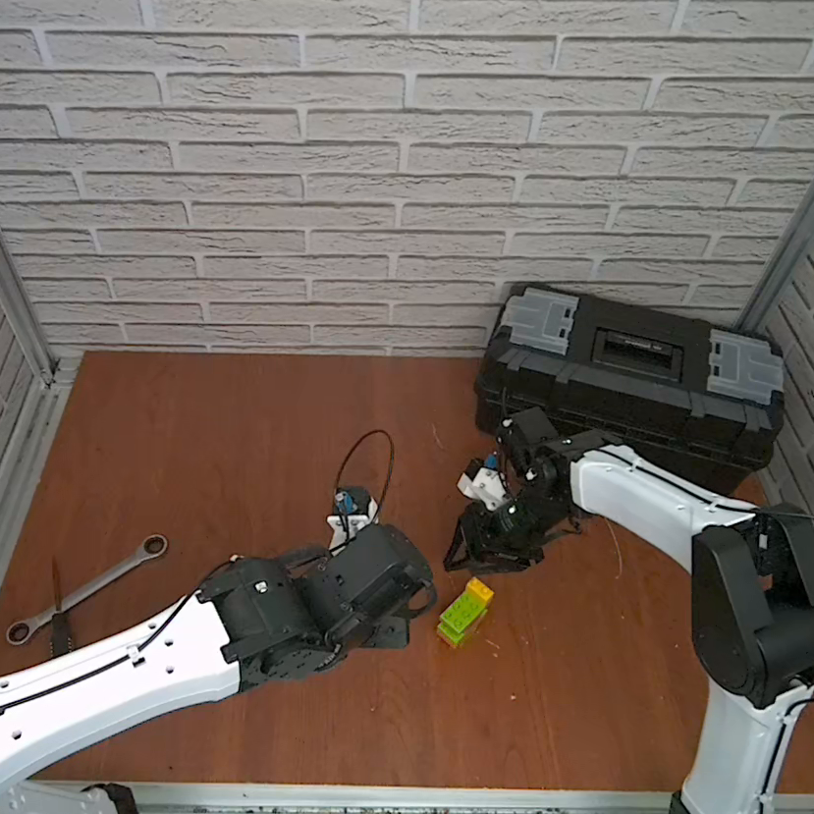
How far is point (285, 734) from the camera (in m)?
0.848
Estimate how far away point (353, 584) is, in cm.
52.9
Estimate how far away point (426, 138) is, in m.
0.953
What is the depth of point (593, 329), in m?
1.036
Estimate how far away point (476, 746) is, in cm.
84.5
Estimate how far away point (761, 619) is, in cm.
51.9
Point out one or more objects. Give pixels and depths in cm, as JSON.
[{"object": "silver ratchet wrench", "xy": [33, 623], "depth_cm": 92.9}, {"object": "black plastic toolbox", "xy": [559, 367], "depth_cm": 99.8}]
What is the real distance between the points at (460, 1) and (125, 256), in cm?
59.8
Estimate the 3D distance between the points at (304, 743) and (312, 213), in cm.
72.2
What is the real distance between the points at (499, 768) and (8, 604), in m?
0.664
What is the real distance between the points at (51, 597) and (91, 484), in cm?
19.7
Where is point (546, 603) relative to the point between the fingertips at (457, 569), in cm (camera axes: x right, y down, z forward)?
12.6, 5.2, 3.6
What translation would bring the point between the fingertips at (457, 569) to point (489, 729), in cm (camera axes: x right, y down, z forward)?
2.9, 17.9, -6.7
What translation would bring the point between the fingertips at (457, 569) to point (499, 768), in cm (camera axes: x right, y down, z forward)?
3.4, 21.3, -9.7
